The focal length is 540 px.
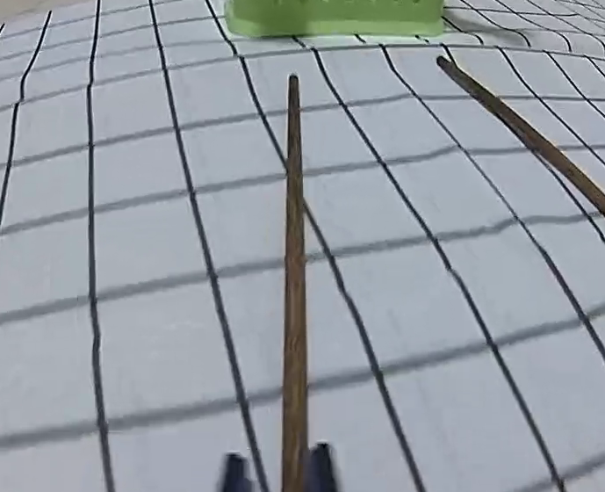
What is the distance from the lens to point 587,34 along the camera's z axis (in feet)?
1.20

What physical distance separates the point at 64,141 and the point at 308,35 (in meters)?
0.16

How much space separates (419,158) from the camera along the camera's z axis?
22.8 cm

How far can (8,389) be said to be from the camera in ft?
0.46

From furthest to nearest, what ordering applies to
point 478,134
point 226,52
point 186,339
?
1. point 226,52
2. point 478,134
3. point 186,339

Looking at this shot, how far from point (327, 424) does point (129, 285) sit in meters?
0.08

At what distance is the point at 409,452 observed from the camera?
135 mm

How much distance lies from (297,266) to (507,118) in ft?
0.50

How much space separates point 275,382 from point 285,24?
0.24 m

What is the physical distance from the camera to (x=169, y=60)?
284mm

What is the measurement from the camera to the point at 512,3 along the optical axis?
1.342 feet

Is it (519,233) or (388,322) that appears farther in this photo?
(519,233)

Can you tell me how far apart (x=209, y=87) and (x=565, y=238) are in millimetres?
180

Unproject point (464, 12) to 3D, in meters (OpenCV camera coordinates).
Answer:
(0.124, -0.182, 0.376)

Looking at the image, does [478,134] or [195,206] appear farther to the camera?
[478,134]

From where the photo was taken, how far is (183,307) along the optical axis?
166mm

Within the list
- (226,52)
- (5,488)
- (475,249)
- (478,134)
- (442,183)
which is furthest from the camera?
(226,52)

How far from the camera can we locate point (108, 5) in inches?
14.51

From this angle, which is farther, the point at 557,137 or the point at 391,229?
the point at 557,137

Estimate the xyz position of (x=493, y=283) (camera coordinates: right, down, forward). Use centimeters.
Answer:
(6.6, 1.1, 17.9)

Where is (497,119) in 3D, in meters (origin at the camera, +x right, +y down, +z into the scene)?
(0.099, -0.067, 0.260)

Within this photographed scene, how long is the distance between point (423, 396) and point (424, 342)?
0.75 inches

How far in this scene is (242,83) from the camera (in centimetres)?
26.7
